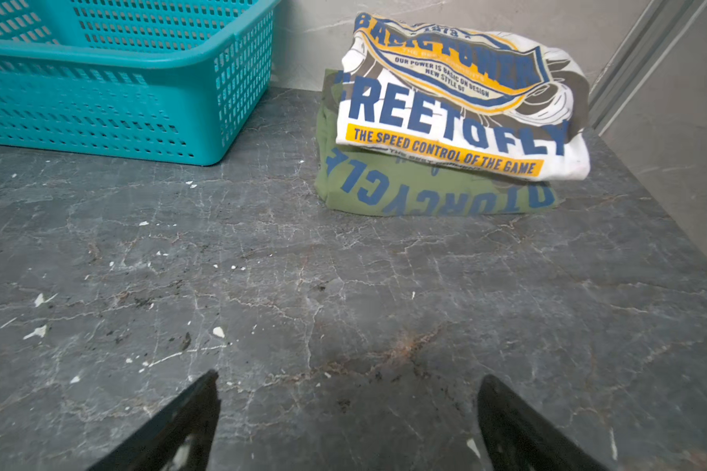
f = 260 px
- How much up-down offset separates the teal basket at (132, 79) from the TCP's approach line in the tool frame in centimetres?
= 9.7 up
- what correction lines the end effector up with the yellow print strip at (409, 144)? horizontal and vertical
(Unit: centimetres)
= 4.1 right, 5.6 up
- What is the projected distance from the fingertips to the teal basket at (132, 79) along the approach direction in centimetres?
= 15.7
- From the tips of the fingers, how far forward along the approach axis is the yellow print strip at (409, 144) in centimetres?
= 14.9
- how far left-right is the teal basket at (132, 79) relative to the hand
(Unit: centimetres)
= 16.4 left
